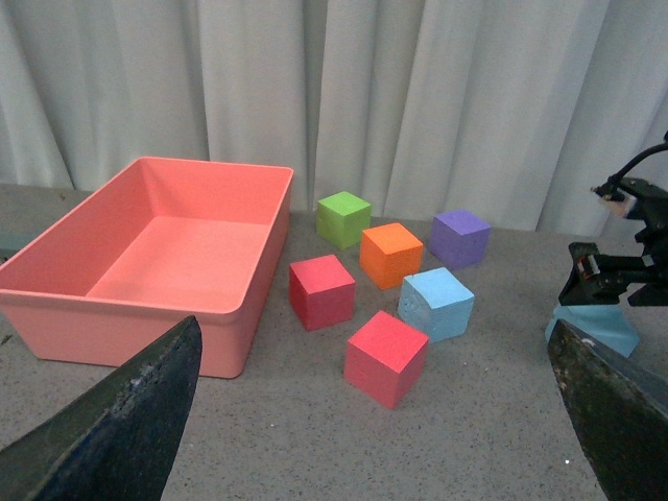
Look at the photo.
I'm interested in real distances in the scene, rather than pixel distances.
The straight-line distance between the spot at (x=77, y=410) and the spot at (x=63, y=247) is 0.478 m.
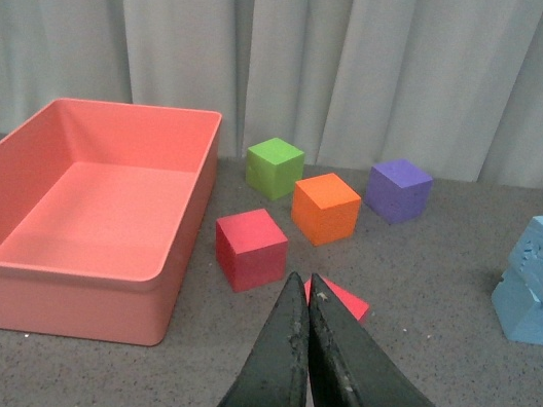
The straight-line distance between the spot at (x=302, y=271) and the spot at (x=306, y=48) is 0.323 m.
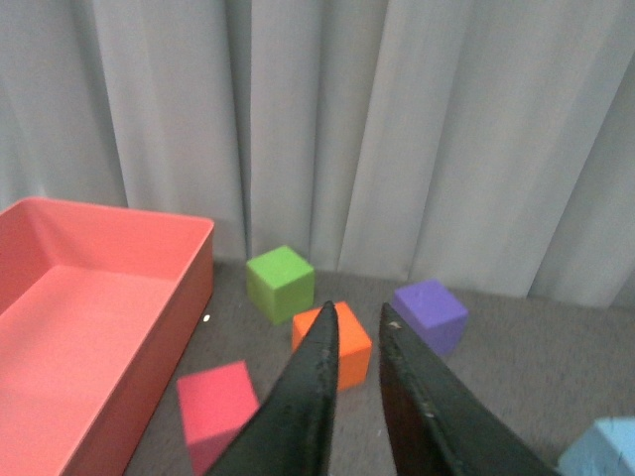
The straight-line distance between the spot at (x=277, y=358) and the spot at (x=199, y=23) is 0.363 m.
